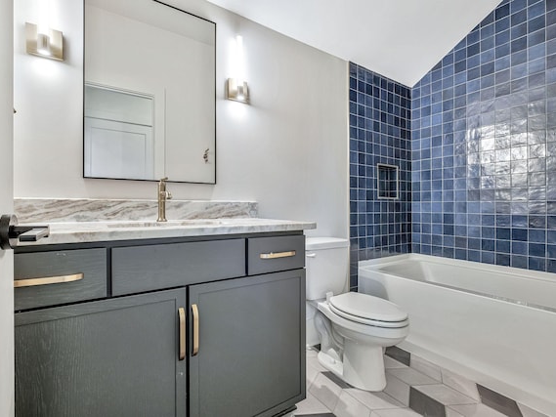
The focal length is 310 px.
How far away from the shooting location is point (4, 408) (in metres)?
0.62

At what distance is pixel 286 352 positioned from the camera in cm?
136

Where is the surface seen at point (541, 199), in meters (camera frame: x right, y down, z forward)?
(1.88, -0.06, 2.15)

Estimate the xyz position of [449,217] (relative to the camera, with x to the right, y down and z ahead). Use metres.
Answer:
(1.52, 0.08, 2.70)

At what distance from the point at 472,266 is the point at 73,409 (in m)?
2.74

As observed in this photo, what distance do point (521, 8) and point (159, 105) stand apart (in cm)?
268

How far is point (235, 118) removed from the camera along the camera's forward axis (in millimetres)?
1932

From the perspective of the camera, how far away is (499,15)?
93.2 inches

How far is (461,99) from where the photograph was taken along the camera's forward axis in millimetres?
2596

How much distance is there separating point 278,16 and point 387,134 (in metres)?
1.38

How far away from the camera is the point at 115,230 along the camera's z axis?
0.97 meters

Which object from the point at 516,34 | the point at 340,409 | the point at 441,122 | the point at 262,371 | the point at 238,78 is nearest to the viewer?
the point at 262,371

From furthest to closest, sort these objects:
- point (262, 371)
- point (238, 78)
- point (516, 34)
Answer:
point (516, 34) → point (238, 78) → point (262, 371)

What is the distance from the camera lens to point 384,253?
2737 millimetres

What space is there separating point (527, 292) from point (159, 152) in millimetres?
2661

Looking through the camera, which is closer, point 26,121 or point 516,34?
point 26,121

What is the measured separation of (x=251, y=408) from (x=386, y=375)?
3.18 feet

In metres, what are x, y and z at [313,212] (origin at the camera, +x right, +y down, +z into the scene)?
(0.26, 0.03, 2.30)

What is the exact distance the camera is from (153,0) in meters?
1.65

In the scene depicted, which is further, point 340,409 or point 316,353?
point 316,353

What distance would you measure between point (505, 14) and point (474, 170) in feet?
3.95

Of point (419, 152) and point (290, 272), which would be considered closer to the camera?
point (290, 272)

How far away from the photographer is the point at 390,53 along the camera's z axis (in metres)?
2.52
